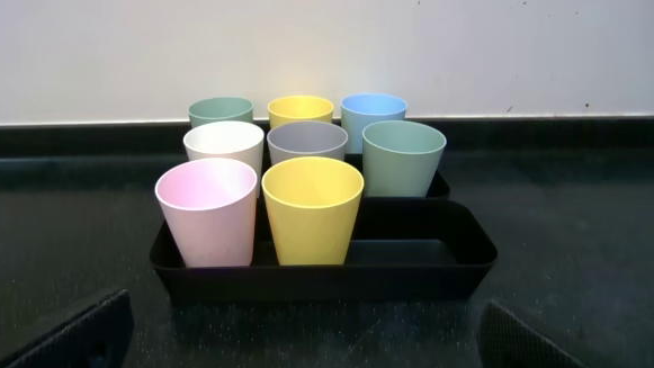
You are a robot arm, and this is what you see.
How should I move, left or right, to get my gripper in line with the tray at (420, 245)? Answer in a sentence. That's right.
Where's the pink cup relative to the claw, left or right? Answer in a sentence. I'd say left.
